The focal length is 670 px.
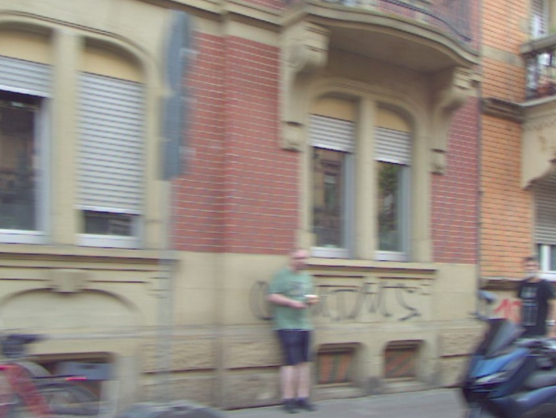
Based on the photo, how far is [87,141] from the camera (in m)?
7.11

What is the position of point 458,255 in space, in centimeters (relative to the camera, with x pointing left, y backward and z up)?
(-266, -1023, -68)

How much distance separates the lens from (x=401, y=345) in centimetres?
945

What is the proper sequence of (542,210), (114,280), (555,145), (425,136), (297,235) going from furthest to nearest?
(542,210) → (555,145) → (425,136) → (297,235) → (114,280)

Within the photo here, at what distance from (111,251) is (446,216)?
5.30 metres

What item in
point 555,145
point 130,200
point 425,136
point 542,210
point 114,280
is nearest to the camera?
point 114,280

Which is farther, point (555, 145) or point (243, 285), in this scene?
point (555, 145)

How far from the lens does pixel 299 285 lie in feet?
25.9

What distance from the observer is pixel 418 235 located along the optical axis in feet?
31.9

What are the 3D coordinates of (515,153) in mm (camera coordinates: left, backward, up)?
(-3774, -11306, 833)

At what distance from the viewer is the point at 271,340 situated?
25.7ft

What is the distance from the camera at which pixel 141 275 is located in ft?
23.3

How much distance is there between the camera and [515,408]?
18.1ft

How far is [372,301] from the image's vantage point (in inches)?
355

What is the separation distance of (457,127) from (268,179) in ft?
12.1

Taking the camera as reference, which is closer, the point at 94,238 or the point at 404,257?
the point at 94,238

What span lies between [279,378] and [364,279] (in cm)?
188

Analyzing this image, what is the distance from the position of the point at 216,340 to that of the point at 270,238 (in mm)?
1369

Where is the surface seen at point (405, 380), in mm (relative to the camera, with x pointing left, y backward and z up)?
(-1730, -9215, -2259)

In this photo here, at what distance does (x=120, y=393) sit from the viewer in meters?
6.75

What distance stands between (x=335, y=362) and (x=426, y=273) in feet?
6.38

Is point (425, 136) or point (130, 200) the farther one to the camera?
point (425, 136)

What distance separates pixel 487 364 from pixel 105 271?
381cm
